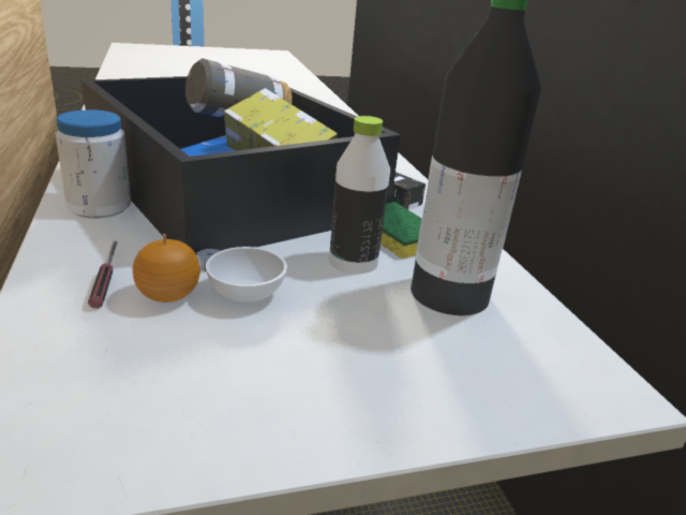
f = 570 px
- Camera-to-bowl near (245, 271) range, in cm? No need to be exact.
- Estimated at 63 centimetres.
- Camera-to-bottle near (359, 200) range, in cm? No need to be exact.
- Estimated at 62 centimetres.
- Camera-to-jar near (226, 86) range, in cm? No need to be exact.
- Estimated at 78 centimetres.
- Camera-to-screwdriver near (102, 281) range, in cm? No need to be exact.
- Estimated at 58 centimetres.
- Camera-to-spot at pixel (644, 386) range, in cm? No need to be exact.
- Estimated at 53 centimetres.
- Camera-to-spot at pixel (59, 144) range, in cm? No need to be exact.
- Estimated at 69 centimetres.
